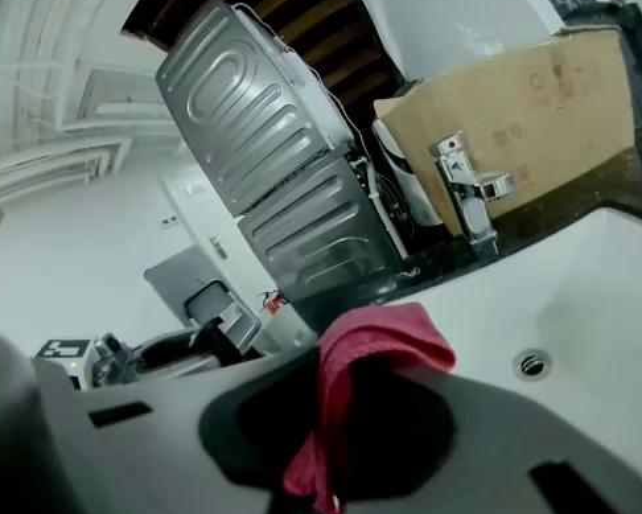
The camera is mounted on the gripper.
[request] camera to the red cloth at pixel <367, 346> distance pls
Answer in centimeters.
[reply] 8.2 cm from the camera.
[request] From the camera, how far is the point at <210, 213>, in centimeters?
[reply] Somewhere near 236.7 cm.
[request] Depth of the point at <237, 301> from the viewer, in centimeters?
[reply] 197.6 cm, roughly.
